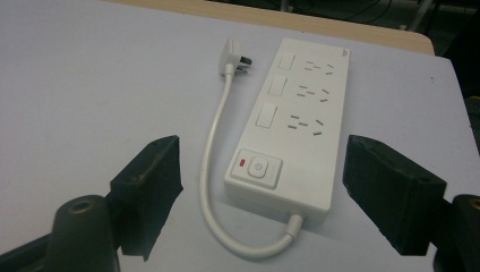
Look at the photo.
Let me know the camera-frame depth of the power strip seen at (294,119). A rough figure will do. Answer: ~23 centimetres.
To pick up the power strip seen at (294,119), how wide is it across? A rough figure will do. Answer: ~8 centimetres.
